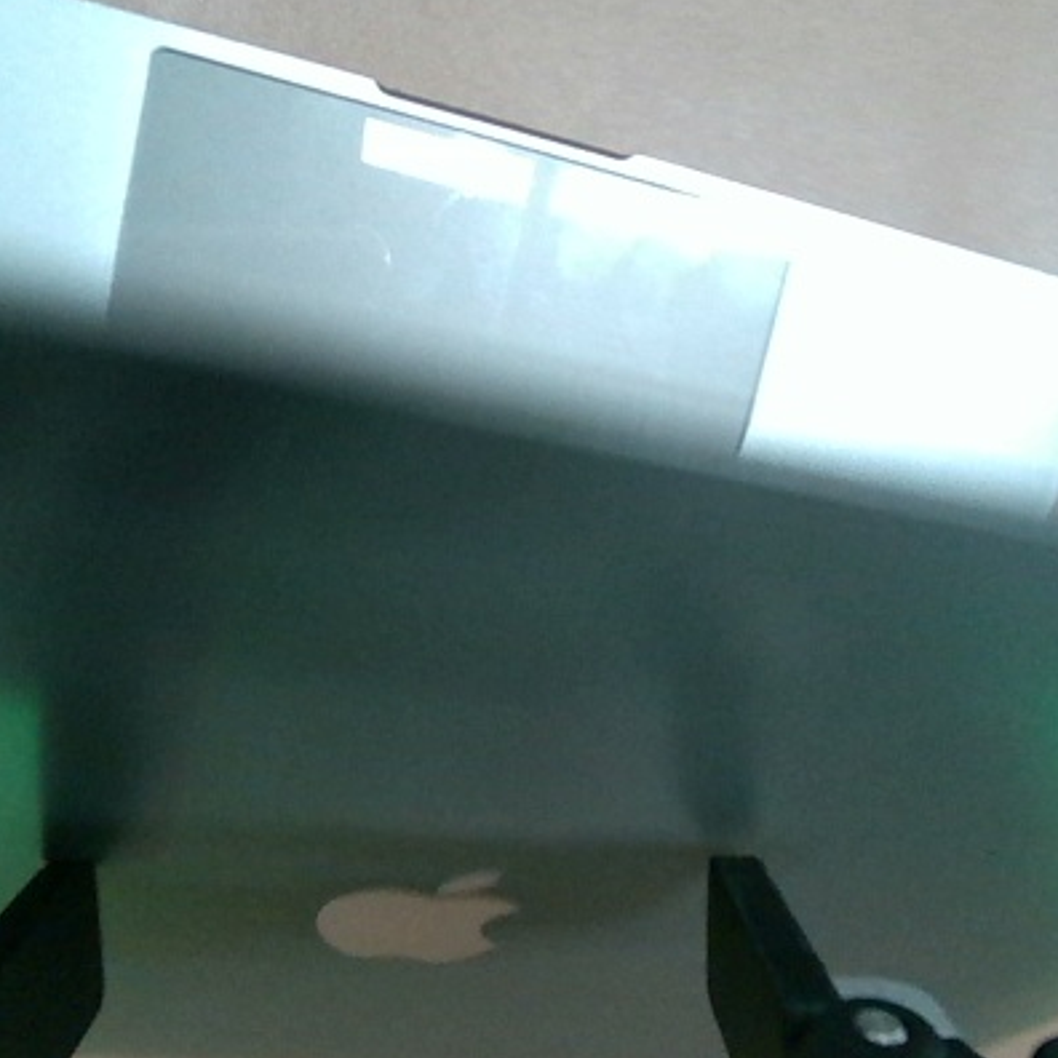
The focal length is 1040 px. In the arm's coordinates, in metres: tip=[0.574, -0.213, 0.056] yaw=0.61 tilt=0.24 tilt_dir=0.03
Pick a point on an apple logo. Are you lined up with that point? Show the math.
Apple logo: at (404, 917)
Going straight down, the gripper lands at: (408, 883)
Gap right in the picture: about -0.001 m
Gap up in the picture: about -0.003 m
Picture right, in the arm's axes = (cos(yaw), sin(yaw)) = (cos(0.61), sin(0.61)) = (0.820, 0.573)
Picture up, in the arm's axes = (-sin(yaw), cos(yaw)) = (-0.573, 0.820)
Move = gap right * picture right + gap up * picture up = -0.001 * (0.820, 0.573) + (-0.003) * (-0.573, 0.820) = (0.001, -0.003) m
New position = tip + move = (0.574, -0.213) + (0.001, -0.003) = (0.575, -0.216) m
Distance to move = sqrt(0.001^2 + (-0.003)^2) = 0.003 m
Lined up (within 0.02 m)? 0.003 < 0.02, so yes
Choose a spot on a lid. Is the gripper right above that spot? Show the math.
Lid: at (466, 642)
Going straight down, the gripper lands at: (408, 883)
Gap right in the picture: about 0.002 m
Gap up in the picture: about 0.058 m
Picture right, in the arm's axes = (cos(yaw), sin(yaw)) = (cos(0.61), sin(0.61)) = (0.820, 0.573)
Picture up, in the arm's axes = (-sin(yaw), cos(yaw)) = (-0.573, 0.820)
Move = gap right * picture right + gap up * picture up = 0.002 * (0.820, 0.573) + 0.058 * (-0.573, 0.820) = (-0.032, 0.049) m
New position = tip + move = (0.574, -0.213) + (-0.032, 0.049) = (0.542, -0.164) m
Distance to move = sqrt((-0.032)^2 + 0.049^2) = 0.059 m
Lined up (within 0.02 m)? 0.059 >= 0.02, so no
